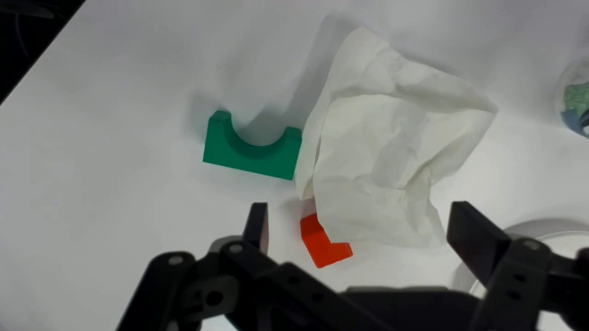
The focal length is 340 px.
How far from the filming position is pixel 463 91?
231 millimetres

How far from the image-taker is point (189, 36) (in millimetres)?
224

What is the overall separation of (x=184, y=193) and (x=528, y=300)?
23.0 centimetres

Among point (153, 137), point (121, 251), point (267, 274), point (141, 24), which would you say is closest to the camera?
point (267, 274)

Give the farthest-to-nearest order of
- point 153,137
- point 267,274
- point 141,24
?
point 153,137, point 141,24, point 267,274

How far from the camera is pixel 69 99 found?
0.237 metres

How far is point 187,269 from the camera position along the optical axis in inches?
4.03

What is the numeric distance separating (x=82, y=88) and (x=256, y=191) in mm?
141

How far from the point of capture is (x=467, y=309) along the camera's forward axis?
0.088 m

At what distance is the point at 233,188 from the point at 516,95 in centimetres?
21.6

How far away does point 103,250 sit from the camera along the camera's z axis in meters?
0.279

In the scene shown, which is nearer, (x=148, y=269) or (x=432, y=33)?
(x=148, y=269)

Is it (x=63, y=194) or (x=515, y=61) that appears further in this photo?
(x=63, y=194)

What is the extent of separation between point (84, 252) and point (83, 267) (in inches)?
0.59

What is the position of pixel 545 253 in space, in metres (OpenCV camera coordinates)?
(0.082, 0.028, 0.111)

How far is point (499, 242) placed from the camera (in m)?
0.124

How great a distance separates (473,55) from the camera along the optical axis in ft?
0.752

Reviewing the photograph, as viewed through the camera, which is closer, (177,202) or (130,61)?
(130,61)

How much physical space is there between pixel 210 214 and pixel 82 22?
0.157 meters

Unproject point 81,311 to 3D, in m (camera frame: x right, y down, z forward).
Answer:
(-0.190, 0.128, 0.300)

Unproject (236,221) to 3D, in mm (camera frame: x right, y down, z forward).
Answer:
(-48, 43, 270)

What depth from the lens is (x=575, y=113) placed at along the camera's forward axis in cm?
21.9
